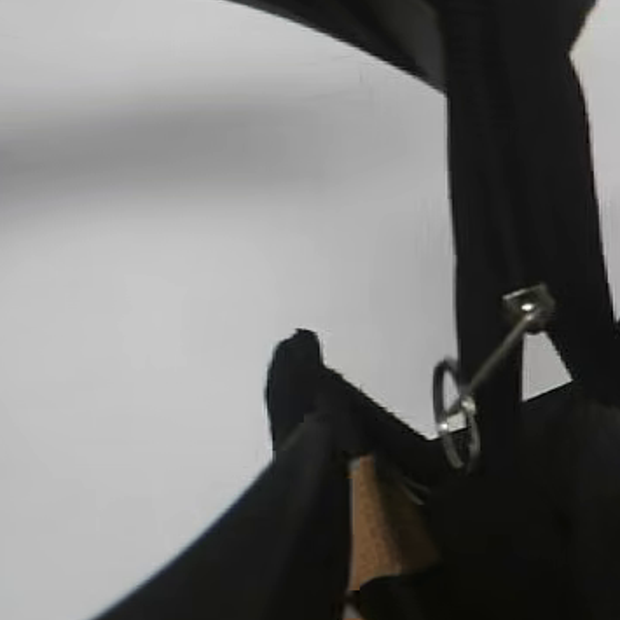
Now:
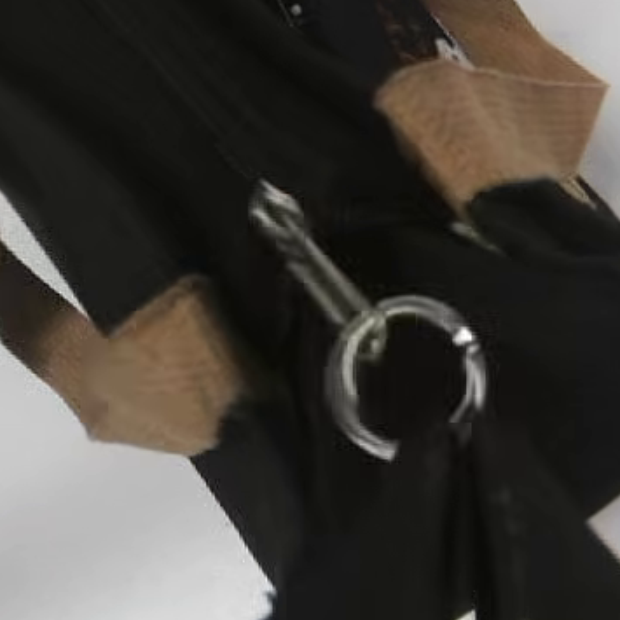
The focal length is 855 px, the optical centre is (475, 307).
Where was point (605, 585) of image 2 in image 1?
on the gripper
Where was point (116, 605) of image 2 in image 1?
out of view
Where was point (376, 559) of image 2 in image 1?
on the gripper
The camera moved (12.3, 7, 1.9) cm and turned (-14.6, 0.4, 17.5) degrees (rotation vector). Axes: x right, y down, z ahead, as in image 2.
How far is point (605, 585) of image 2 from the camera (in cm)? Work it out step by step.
Same point in image 1: it moves with the camera, so can't triangulate
Depth by eye ≈ 7.8 cm
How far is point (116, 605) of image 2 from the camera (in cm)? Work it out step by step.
Same point in image 1: out of view, so can't triangulate
Depth by eye ≈ 32.7 cm
